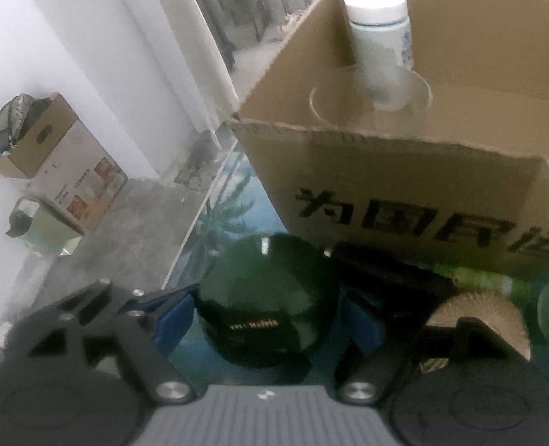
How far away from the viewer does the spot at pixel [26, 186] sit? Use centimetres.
Approximately 98.3 cm
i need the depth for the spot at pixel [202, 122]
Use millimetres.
Approximately 1165 mm
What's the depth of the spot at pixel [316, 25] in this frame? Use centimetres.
Approximately 21.2 cm
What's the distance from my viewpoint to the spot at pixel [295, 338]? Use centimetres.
Approximately 12.8 cm
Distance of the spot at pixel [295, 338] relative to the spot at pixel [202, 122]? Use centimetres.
Approximately 116.1 cm
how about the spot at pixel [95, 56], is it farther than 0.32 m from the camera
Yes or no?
Yes
